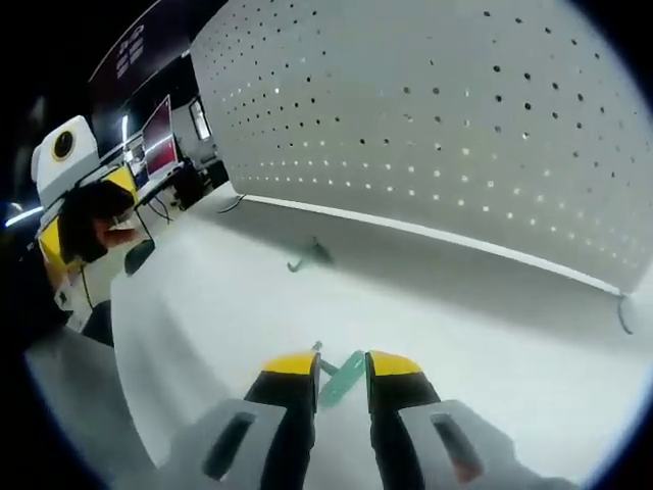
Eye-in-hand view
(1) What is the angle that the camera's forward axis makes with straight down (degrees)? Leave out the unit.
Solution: 51
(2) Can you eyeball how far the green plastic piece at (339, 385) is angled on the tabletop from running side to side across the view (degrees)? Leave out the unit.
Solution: 47
